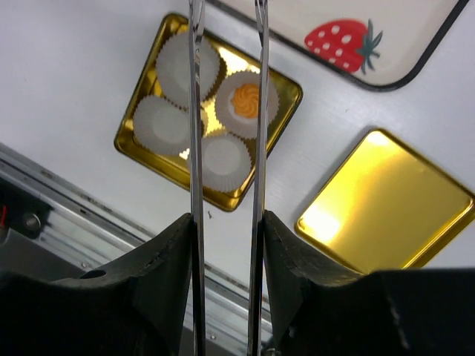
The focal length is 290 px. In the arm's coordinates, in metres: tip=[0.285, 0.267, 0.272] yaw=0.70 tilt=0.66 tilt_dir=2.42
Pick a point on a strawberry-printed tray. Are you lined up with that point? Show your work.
Strawberry-printed tray: pixel (378, 42)
Where the gripper would land if lowered vertically: (254, 156)
Gap right in the image ~ 0.139 m
Gap up in the image ~ 0.129 m
Image right, in the arm's axes = (cos(yaw), sin(yaw)) = (cos(0.70), sin(0.70)) = (0.765, 0.644)
Image up, in the arm's axes = (-sin(yaw), cos(yaw)) = (-0.644, 0.765)
Move = gap right * image right + gap up * image up = 0.139 * (0.765, 0.644) + 0.129 * (-0.644, 0.765) = (0.023, 0.188) m
New position = tip + move = (0.285, 0.267) + (0.023, 0.188) = (0.308, 0.455) m
Length of the move = sqrt(0.023**2 + 0.188**2) = 0.189 m
Lined up (within 0.02 m)? 0.189 >= 0.02, so no
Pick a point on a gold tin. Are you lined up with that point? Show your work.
Gold tin: pixel (390, 209)
Where the gripper would land if lowered vertically: (254, 156)
Gap right in the image ~ 0.176 m
Gap up in the image ~ -0.072 m
Image right, in the arm's axes = (cos(yaw), sin(yaw)) = (cos(0.70), sin(0.70)) = (0.765, 0.644)
Image up, in the arm's axes = (-sin(yaw), cos(yaw)) = (-0.644, 0.765)
Move = gap right * image right + gap up * image up = 0.176 * (0.765, 0.644) + (-0.072) * (-0.644, 0.765) = (0.181, 0.058) m
New position = tip + move = (0.285, 0.267) + (0.181, 0.058) = (0.466, 0.325) m
Length of the move = sqrt(0.181**2 + 0.058**2) = 0.190 m
Lined up (within 0.02 m)? 0.190 >= 0.02, so no
